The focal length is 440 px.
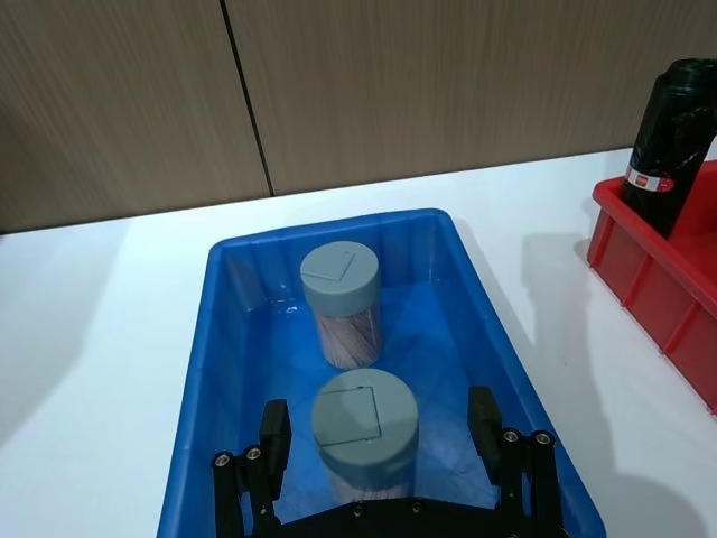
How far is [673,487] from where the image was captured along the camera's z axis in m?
0.24

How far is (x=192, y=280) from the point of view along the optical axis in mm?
405

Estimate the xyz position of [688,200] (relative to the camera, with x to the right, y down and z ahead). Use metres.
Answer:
(0.269, -0.051, 0.358)

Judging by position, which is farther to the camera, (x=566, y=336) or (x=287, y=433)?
(x=566, y=336)

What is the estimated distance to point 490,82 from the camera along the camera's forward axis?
451 mm

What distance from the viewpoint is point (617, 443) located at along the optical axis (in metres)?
0.26

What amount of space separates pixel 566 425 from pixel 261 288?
23.4cm

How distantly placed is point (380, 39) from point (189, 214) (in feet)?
0.88

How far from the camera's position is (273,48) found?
0.41 meters

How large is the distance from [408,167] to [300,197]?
0.13m

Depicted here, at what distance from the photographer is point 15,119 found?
414 mm

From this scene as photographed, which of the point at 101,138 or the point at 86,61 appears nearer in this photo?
the point at 86,61

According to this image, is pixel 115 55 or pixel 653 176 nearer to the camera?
pixel 653 176

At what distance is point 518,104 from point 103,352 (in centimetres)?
46.1

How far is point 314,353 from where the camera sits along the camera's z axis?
0.32 metres

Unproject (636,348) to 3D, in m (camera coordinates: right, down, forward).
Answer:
(0.197, 0.061, 0.313)

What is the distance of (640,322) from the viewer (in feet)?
1.07
